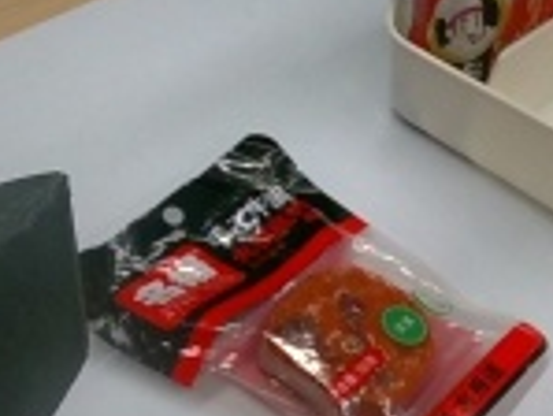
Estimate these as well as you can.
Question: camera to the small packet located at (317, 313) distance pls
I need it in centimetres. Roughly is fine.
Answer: The camera's distance to the small packet located at (317, 313) comes out to 29 centimetres.

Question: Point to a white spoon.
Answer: The camera can't see the white spoon from here.

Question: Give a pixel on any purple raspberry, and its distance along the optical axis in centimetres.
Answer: I can't see the purple raspberry here.

